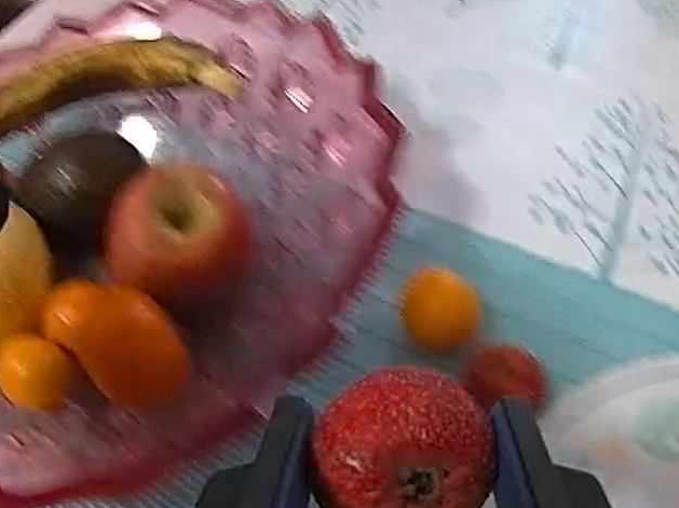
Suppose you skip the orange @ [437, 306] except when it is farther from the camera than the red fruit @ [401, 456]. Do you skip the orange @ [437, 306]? no
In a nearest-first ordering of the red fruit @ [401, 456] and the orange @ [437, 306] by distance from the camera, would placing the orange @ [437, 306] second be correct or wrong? correct
